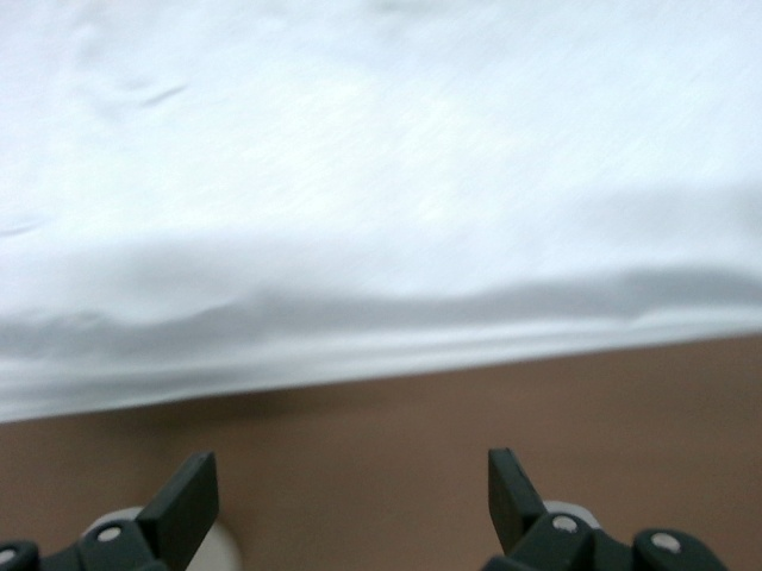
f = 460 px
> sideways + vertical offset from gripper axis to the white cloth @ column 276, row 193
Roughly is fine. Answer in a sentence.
To center the white cloth @ column 276, row 193 on the tool axis, the gripper moves 5 centimeters left and 10 centimeters up.
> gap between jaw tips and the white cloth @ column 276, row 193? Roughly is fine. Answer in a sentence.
From the end effector fingertips to the white cloth it is 17 centimeters.
